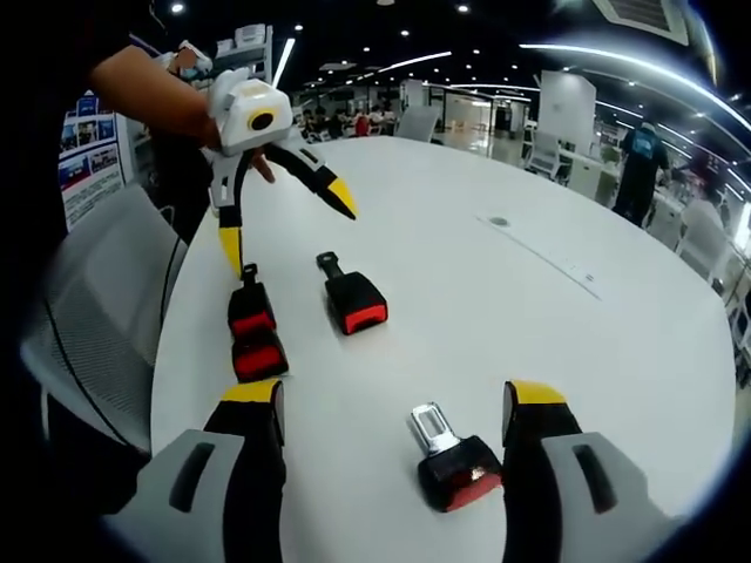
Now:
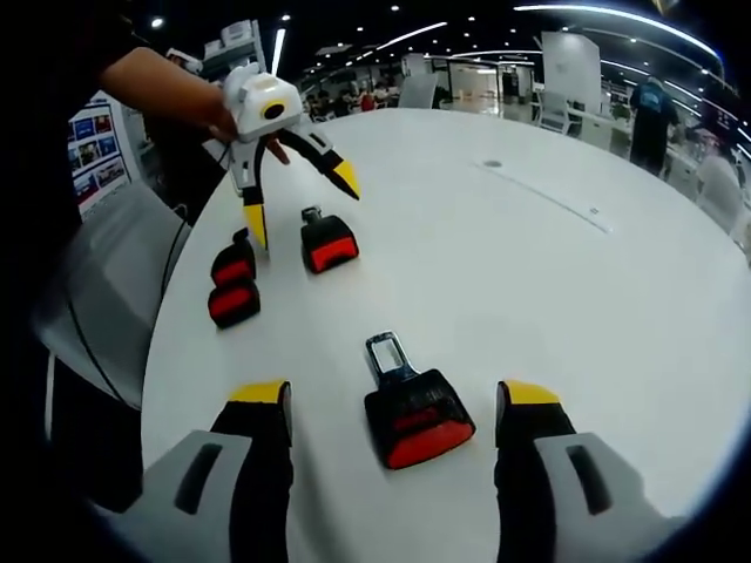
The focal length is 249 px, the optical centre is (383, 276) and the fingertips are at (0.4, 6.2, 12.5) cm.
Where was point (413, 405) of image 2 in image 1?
[460, 464]
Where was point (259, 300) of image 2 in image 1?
[286, 358]
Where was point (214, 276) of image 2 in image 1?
[231, 324]
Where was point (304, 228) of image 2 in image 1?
[328, 282]
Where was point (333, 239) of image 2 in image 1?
[366, 304]
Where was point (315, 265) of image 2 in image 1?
[346, 328]
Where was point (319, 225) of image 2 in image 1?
[345, 282]
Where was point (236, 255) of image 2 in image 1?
[253, 303]
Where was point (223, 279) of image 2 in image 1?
[241, 329]
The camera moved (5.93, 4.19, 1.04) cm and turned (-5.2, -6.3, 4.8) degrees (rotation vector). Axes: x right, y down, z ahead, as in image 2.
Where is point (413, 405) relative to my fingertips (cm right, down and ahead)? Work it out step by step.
Match in image 1: (460, 464)
Lens distortion: too large to triangulate
Depth ~ 10.8 cm
Right of the camera ~ 1.4 cm
Down from the camera ~ 6.2 cm
Offset = (right, down, depth) - fingertips = (1.4, 6.2, 10.8) - (0.4, 6.2, 12.5) = (1.0, 0.0, -1.7) cm
Would the fingertips close on that exact spot? yes
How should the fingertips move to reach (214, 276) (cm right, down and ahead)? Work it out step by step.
Match in image 1: (231, 324)
Lens distortion: too large to triangulate
Depth ~ 22.6 cm
Right of the camera ~ -18.5 cm
Down from the camera ~ -0.1 cm
Offset = (right, down, depth) - fingertips = (-18.5, -0.1, 22.6) - (0.4, 6.2, 12.5) = (-18.9, -6.3, 10.1) cm
Would the fingertips close on that exact spot? no
